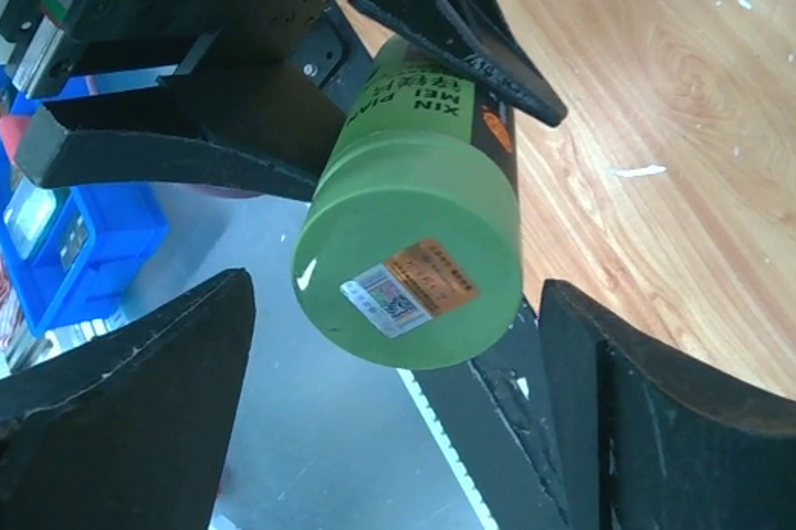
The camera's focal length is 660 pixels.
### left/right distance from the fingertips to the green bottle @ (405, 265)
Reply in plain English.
It's 0.003 meters to the right.

